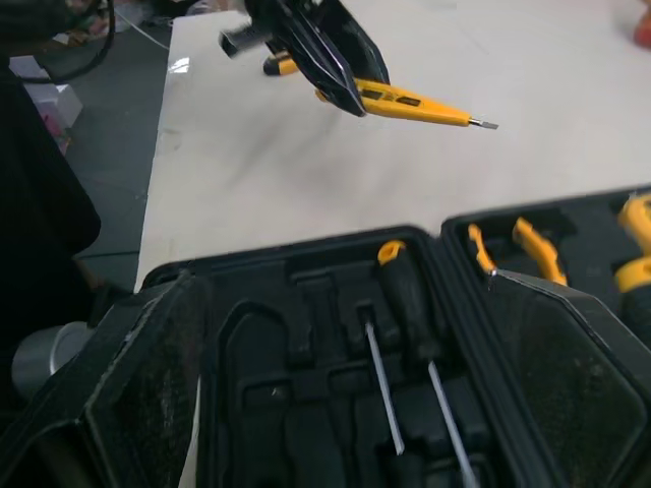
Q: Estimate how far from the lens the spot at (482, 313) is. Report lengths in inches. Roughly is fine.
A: Approximately 9in.
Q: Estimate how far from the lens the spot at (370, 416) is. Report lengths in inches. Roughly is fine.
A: Approximately 8in.
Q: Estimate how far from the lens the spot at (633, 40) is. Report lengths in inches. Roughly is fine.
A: Approximately 18in.
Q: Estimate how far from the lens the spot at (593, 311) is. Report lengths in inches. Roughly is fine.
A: Approximately 3in.
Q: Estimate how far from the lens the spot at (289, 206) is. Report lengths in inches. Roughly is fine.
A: Approximately 12in.
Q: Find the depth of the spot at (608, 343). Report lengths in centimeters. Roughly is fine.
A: About 6cm.
